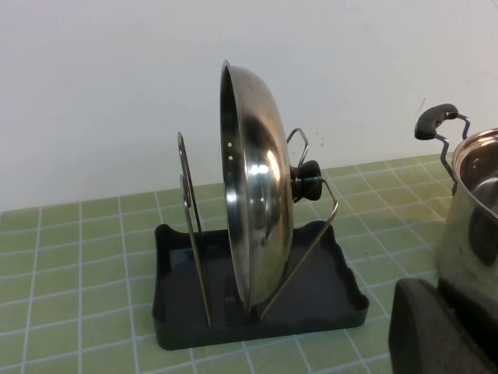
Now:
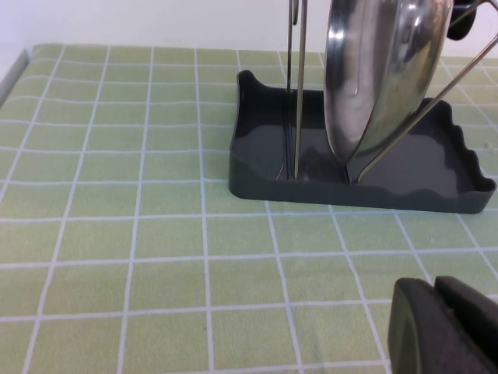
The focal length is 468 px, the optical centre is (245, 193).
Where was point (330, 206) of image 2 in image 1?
[243, 343]
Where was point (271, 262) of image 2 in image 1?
out of view
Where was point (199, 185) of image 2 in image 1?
[131, 344]
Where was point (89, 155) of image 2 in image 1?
[32, 331]
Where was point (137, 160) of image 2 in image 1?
[75, 329]
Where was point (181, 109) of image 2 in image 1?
[111, 265]
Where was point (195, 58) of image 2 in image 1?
[119, 207]
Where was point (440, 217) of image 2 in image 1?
[331, 336]
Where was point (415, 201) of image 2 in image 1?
[310, 326]
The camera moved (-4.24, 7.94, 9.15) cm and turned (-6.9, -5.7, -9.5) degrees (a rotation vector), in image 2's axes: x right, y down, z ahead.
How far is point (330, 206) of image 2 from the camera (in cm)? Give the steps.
Same point in image 1: (243, 343)
Lens distortion: small
With the camera's turn undone = (243, 343) rotated by (6.9, 5.7, 9.5) degrees = (269, 285)
Parallax in y = 285 - 206 = 79 px
Pixels from centre = 285 - 193 = 92 px
Depth = (focal length · move down - pixels from centre · move ahead) / parallax = (468 · 7.94 - 92 · 9.15) / 79 = (3715.92 - 841.8) / 79 = 2874.12 / 79 = 36.4 cm
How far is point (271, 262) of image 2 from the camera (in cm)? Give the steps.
Same point in image 1: out of view, so can't triangulate
Depth ≈ 32.3 cm
